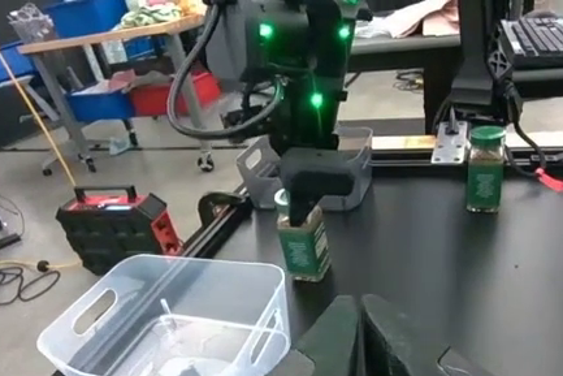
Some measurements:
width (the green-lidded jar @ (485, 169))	43 mm
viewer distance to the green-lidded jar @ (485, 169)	536 mm
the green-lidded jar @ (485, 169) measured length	110 mm
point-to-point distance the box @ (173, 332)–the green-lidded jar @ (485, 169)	425 mm
